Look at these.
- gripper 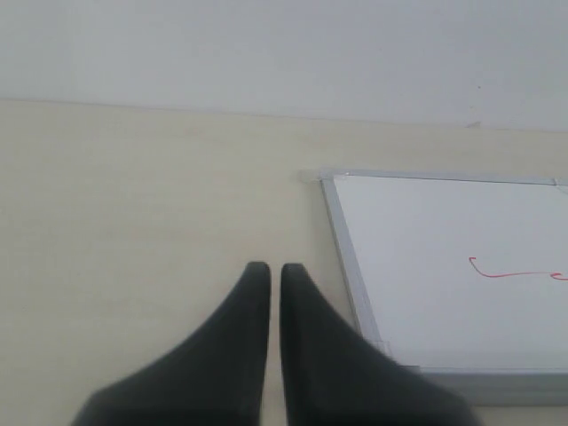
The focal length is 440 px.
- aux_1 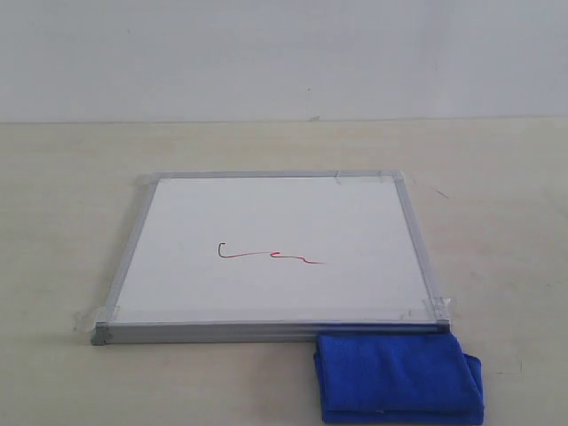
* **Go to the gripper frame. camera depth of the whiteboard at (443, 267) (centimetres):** 39.6
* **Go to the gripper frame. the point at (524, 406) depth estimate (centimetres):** 29.1
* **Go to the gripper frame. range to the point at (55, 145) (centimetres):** 54.5
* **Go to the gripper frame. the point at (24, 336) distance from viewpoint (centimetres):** 31.8
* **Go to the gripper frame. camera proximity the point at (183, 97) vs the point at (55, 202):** point at (55, 202)
